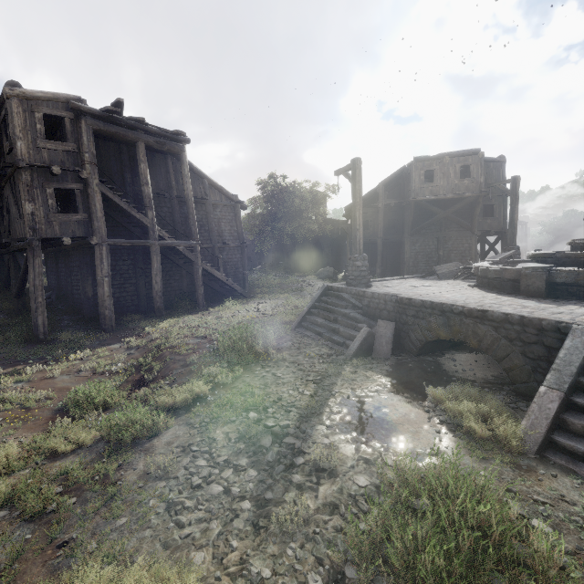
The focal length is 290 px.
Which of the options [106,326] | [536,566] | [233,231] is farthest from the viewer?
[233,231]

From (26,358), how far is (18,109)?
9.14 meters

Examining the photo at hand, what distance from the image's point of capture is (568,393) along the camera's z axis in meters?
4.35

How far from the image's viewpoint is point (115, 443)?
16.1 ft

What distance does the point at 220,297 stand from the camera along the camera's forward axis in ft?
64.3

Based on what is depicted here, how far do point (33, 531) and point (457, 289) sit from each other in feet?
35.6

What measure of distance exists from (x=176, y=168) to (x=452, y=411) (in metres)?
18.5

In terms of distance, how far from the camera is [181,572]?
105 inches

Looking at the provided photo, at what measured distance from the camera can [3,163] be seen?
10.6m

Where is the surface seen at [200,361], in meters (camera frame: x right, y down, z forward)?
(-2.64, 2.01, 8.40)

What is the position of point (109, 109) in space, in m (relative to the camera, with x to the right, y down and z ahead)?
(-7.64, -7.60, 12.19)

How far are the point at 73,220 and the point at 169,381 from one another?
9.10 meters

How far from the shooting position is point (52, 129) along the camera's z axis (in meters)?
14.5

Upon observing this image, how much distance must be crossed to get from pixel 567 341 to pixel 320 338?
6167 millimetres

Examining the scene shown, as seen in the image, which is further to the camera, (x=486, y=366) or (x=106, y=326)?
(x=106, y=326)

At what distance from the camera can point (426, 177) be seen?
1023 inches

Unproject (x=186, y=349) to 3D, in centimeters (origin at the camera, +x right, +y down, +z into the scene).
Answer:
(-343, 186, 952)

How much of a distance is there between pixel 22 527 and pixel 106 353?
802cm

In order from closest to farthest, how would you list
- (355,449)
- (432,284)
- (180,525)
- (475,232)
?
(180,525) < (355,449) < (432,284) < (475,232)

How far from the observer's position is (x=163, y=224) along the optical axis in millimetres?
17156

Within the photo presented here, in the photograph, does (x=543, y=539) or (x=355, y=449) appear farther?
(x=355, y=449)

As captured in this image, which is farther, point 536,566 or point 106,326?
point 106,326

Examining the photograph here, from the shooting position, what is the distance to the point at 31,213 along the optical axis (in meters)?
11.1
